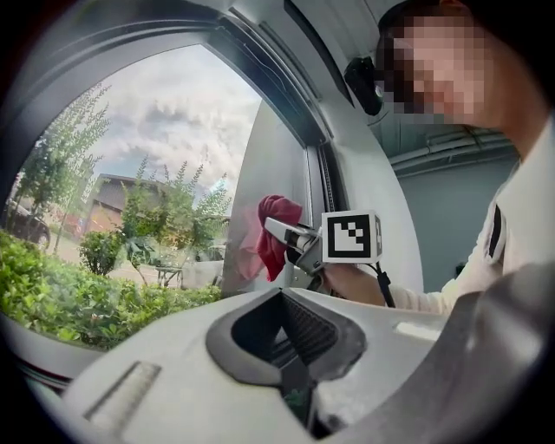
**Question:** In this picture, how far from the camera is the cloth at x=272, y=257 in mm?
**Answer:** roughly 254 mm

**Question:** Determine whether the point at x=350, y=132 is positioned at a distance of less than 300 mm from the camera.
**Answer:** nope

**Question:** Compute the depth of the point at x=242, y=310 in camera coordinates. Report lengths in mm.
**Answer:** roughly 71 mm

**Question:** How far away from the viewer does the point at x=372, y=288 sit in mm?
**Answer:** roughly 167 mm

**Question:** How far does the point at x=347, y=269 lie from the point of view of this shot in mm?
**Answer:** roughly 179 mm

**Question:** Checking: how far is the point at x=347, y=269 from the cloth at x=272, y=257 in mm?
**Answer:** roughly 138 mm

